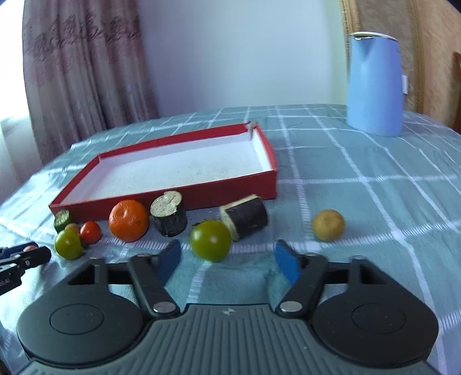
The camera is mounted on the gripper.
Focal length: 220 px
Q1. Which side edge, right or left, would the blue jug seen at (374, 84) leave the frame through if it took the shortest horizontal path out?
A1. right

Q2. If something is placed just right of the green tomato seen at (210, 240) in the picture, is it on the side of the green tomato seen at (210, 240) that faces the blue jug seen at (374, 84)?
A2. yes

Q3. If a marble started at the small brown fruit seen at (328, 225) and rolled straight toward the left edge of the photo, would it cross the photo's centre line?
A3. yes

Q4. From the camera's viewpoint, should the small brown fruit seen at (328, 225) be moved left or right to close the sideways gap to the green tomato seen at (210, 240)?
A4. left

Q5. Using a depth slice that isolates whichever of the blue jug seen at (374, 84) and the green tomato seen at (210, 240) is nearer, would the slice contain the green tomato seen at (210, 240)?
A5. yes

